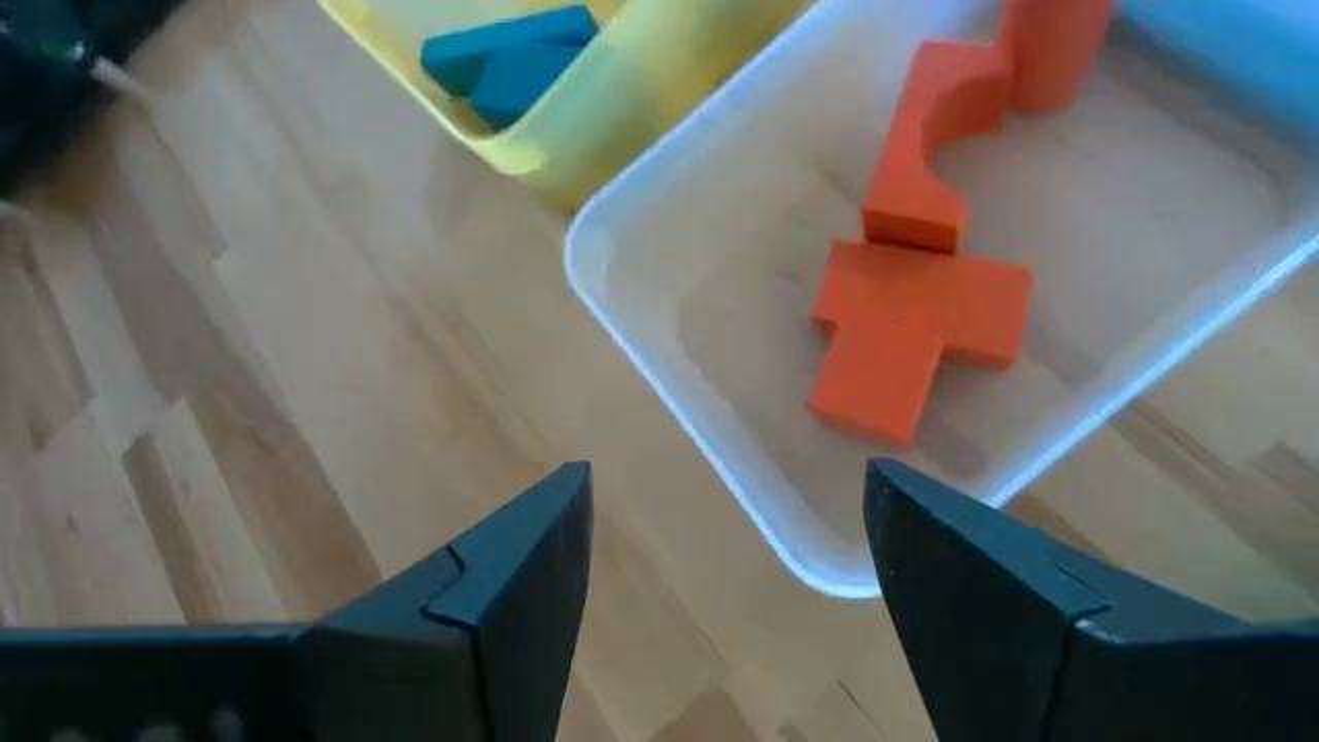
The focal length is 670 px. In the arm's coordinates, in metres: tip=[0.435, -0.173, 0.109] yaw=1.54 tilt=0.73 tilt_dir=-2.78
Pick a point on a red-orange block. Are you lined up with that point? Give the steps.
Red-orange block: at (959, 79)
Going straight down, the gripper lands at: (824, 532)
Gap right in the image ≈ 0.055 m
Gap up in the image ≈ 0.132 m
Image right, in the arm's axes = (cos(yaw), sin(yaw)) = (cos(1.54), sin(1.54)) = (0.031, 1.000)
Image up, in the arm's axes = (-sin(yaw), cos(yaw)) = (-1.000, 0.031)
Move = gap right · image right + gap up · image up = 0.055 · (0.031, 1.000) + 0.132 · (-1.000, 0.031) = (-0.130, 0.059) m
Target = tip + move = (0.435, -0.173) + (-0.130, 0.059) = (0.305, -0.114) m
Length of the move = √((-0.130)² + 0.059²) = 0.143 m
Lined up (within 0.02 m)? 0.143 ≥ 0.02, so no
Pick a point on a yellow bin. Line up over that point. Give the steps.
Yellow bin: at (670, 44)
Going straight down, the gripper lands at: (824, 532)
Gap right in the image ≈ -0.033 m
Gap up in the image ≈ 0.156 m
Image right, in the arm's axes = (cos(yaw), sin(yaw)) = (cos(1.54), sin(1.54)) = (0.031, 1.000)
Image up, in the arm's axes = (-sin(yaw), cos(yaw)) = (-1.000, 0.031)
Move = gap right · image right + gap up · image up = -0.033 · (0.031, 1.000) + 0.156 · (-1.000, 0.031) = (-0.157, -0.028) m
Target = tip + move = (0.435, -0.173) + (-0.157, -0.028) = (0.278, -0.201) m
Length of the move = √((-0.157)² + (-0.028)²) = 0.159 m
Lined up before the move (within 0.02 m)? 0.159 ≥ 0.02, so no
